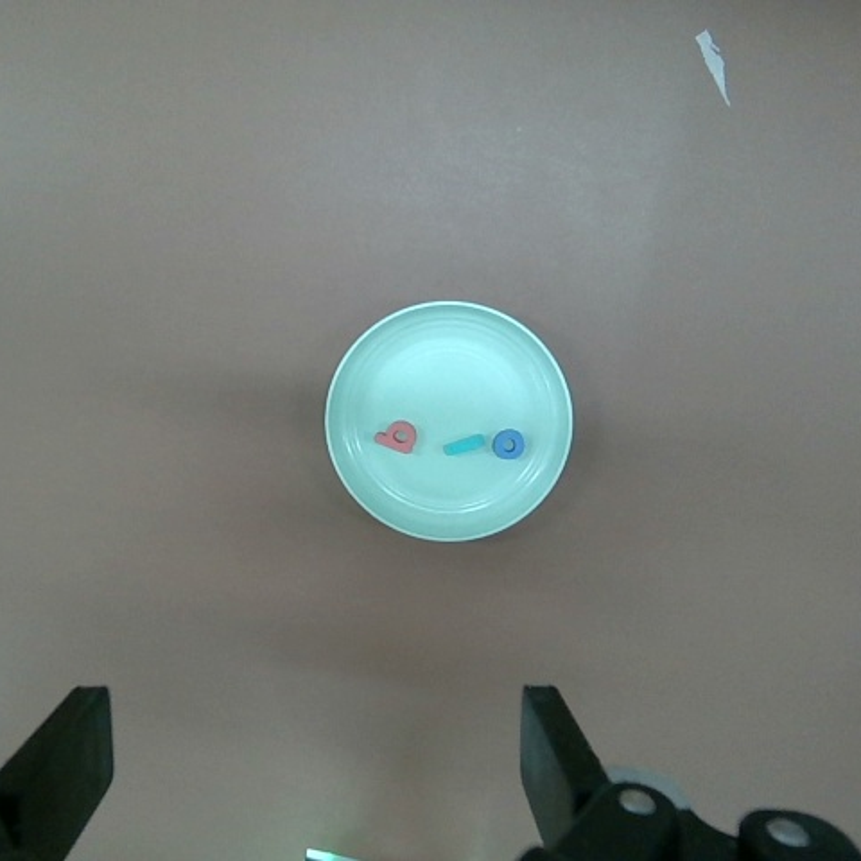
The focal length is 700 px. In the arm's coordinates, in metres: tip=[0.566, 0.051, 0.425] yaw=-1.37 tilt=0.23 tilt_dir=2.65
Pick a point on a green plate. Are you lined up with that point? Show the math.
Green plate: pixel (447, 501)
Going straight down, the gripper lands at: (426, 379)
Offset right in the image ≈ 0.020 m
Offset up in the image ≈ -0.104 m
Image right, in the arm's axes = (cos(yaw), sin(yaw)) = (cos(-1.37), sin(-1.37)) = (0.199, -0.980)
Image up, in the arm's axes = (-sin(yaw), cos(yaw)) = (0.980, 0.199)
Move = offset right × image right + offset up × image up = 0.020 × (0.199, -0.980) + (-0.104) × (0.980, 0.199) = (-0.098, -0.040) m
Target = tip + move = (0.566, 0.051) + (-0.098, -0.040) = (0.468, 0.011) m
Length of the move = √((-0.098)² + (-0.040)²) = 0.106 m
Lined up (within 0.02 m)? 0.106 ≥ 0.02, so no
